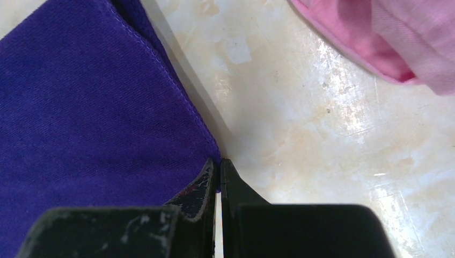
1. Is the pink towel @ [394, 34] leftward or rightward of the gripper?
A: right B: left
A
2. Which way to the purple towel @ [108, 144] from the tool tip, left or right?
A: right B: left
B
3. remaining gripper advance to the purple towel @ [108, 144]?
1.4 cm
